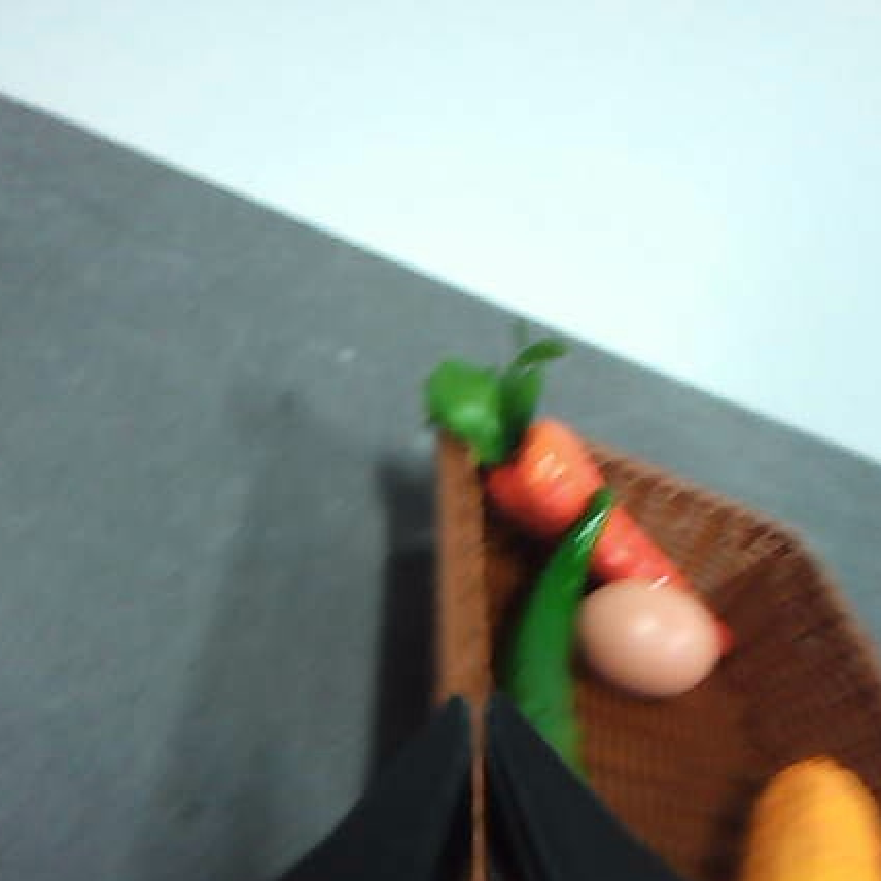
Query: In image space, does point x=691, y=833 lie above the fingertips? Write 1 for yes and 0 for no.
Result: 0.
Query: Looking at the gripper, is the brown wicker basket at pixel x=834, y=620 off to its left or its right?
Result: right
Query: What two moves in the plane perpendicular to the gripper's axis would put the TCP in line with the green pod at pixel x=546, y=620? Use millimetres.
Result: You'd move 25 millimetres right and 97 millimetres down.
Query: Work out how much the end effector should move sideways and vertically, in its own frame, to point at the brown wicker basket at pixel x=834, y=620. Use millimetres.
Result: Go 156 millimetres right and 126 millimetres down.
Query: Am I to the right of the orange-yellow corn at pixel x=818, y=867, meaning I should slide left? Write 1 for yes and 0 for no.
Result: 0
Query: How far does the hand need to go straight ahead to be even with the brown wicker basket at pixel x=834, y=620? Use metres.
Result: Roughly 0.263 metres ahead of the tips.
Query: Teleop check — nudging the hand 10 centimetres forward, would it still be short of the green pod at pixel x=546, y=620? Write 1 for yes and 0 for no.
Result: 1
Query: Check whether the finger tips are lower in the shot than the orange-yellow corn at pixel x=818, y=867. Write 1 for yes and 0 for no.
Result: 0.
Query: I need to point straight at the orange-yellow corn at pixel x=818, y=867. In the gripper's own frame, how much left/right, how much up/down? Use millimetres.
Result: Go 101 millimetres right and 132 millimetres down.
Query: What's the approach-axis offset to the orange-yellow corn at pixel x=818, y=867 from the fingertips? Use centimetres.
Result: The orange-yellow corn at pixel x=818, y=867 is 12.0 centimetres ahead.
